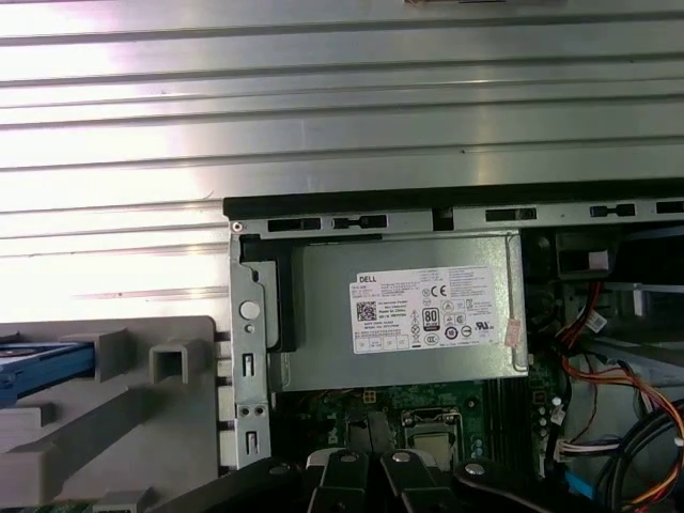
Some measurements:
**Give me the difference in range between the spot at pixel (506, 392) and the spot at pixel (387, 266), the first being farther. (Unit: cm)**
Approx. 13.7 cm

**Find the depth of the spot at pixel (558, 199). (Unit: cm)**
Approx. 21.7 cm

**Checking: how far is the spot at pixel (387, 266) from the spot at pixel (32, 421) (cm)?**
Approx. 34.5 cm

**Find the depth of the spot at pixel (32, 421). (Unit: cm)**
Approx. 35.7 cm

**Please report the distance between the lens and the spot at pixel (327, 25). (Unit: cm)**
Approx. 38.9 cm

**Measure how far the spot at pixel (558, 199) and the spot at pixel (327, 25) are from each other. (Unit: cm)**
Approx. 28.4 cm

**Quick one: depth of the spot at pixel (657, 180) (cm)?**
Approx. 21.8 cm

